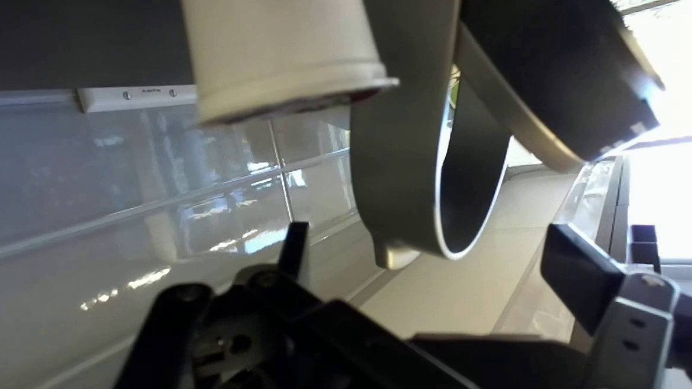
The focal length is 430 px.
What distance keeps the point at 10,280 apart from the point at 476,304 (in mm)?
500

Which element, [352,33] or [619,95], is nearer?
[352,33]

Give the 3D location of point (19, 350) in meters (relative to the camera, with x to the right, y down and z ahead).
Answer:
(-0.229, 0.110, 0.304)

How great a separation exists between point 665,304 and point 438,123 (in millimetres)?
73

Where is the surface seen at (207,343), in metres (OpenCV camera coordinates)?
(-0.032, 0.035, 0.101)

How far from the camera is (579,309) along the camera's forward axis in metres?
0.135

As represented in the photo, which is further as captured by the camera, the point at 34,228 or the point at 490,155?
the point at 34,228

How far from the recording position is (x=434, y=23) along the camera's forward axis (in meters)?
0.125

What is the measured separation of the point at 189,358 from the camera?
86mm

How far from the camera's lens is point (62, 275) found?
1.077 feet

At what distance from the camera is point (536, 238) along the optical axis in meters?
0.757

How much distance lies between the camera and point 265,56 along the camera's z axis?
0.083 metres

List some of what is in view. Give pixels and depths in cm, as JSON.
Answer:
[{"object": "handle", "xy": [404, 177], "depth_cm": 14.4}, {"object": "pale tapered cup", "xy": [287, 42], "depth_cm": 8.3}]

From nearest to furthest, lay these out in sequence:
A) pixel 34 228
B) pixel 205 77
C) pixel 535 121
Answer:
pixel 205 77
pixel 535 121
pixel 34 228

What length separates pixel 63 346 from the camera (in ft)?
1.072

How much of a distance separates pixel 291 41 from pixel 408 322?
54.6 cm

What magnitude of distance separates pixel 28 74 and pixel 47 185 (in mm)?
167

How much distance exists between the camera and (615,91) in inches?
5.08
